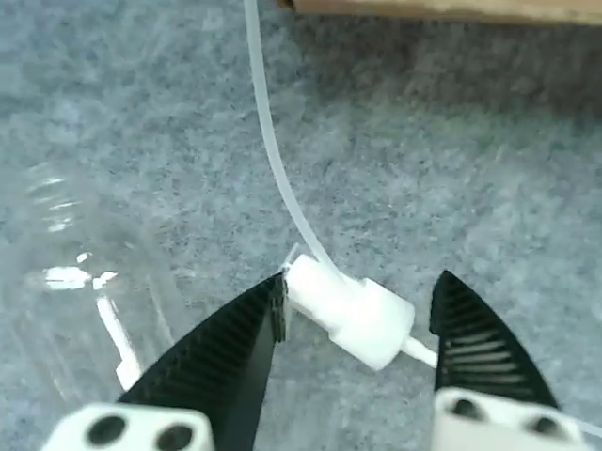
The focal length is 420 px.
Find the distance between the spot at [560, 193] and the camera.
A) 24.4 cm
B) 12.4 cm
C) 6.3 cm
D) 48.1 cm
B) 12.4 cm
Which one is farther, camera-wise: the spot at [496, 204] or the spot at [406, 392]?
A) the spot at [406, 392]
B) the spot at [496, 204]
A) the spot at [406, 392]
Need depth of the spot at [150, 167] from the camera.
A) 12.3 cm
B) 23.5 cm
A) 12.3 cm
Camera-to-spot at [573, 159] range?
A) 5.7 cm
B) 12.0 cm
B) 12.0 cm
